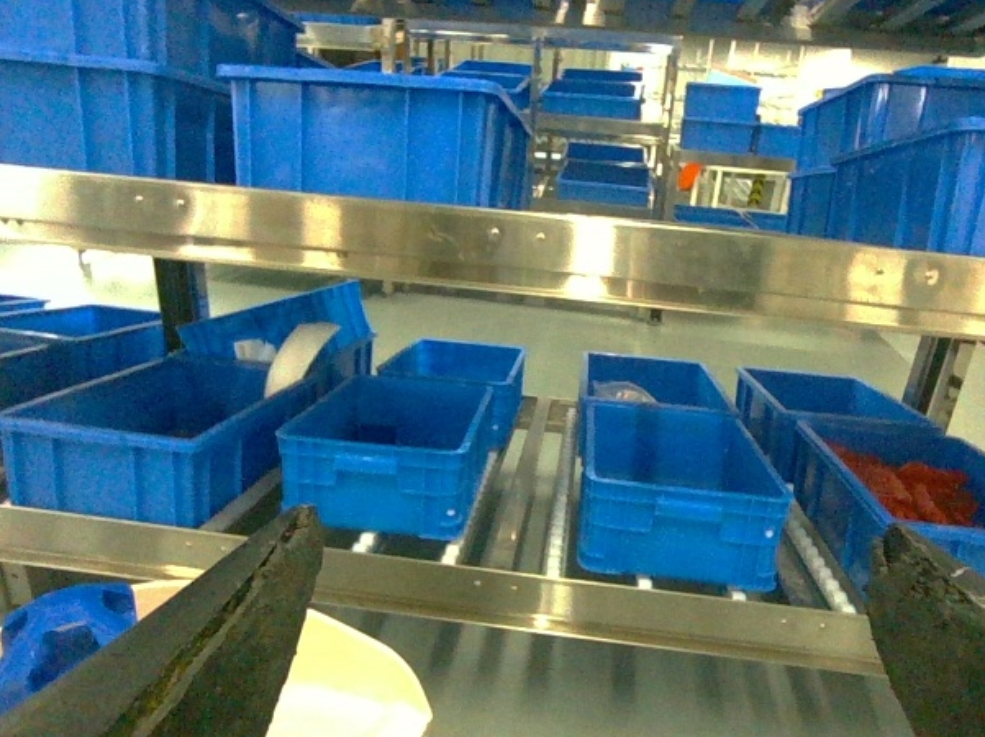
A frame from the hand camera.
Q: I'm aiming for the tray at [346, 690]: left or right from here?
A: Looks like left.
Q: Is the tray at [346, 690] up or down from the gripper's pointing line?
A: Go down.
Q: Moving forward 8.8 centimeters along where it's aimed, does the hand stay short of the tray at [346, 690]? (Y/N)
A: Y
